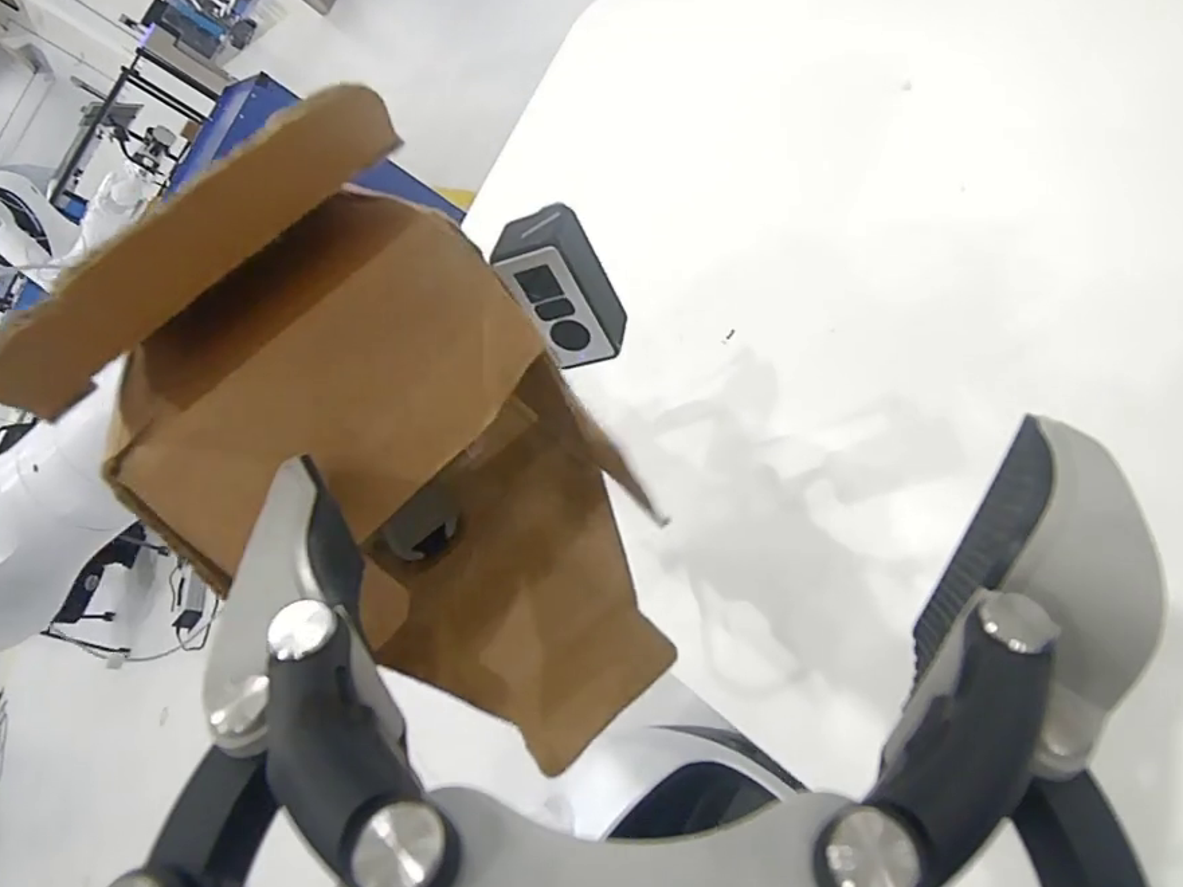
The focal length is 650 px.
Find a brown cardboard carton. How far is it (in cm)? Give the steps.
Pixel: (282, 314)
Opposite edges: (156, 212), (567, 764)
Size in the image = √((567 - 156)² + (764 - 212)²) = 688 px
Physical size ≈ 12.9 cm
Depth = focal length · physical size / size in the image = 650 · 12.9 / 688 = 12.2 cm
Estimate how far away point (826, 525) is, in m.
0.35
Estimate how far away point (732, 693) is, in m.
0.35
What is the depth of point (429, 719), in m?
1.48
